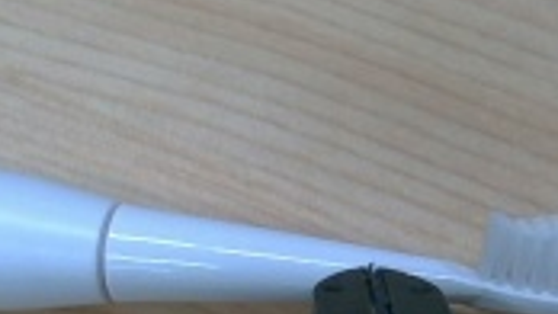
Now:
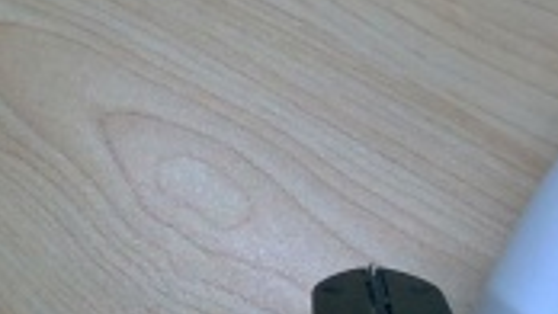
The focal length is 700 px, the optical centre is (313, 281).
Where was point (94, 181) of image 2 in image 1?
out of view
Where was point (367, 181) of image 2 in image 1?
out of view
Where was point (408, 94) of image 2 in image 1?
out of view
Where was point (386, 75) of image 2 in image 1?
out of view
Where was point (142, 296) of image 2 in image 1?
out of view
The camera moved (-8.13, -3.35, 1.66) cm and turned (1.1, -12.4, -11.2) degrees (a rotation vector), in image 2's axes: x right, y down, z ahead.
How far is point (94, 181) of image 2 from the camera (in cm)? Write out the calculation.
In image 1: out of view, so can't triangulate
Estimated depth ≈ 15.1 cm
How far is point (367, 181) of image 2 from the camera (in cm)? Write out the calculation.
In image 1: out of view, so can't triangulate
Estimated depth ≈ 14.2 cm
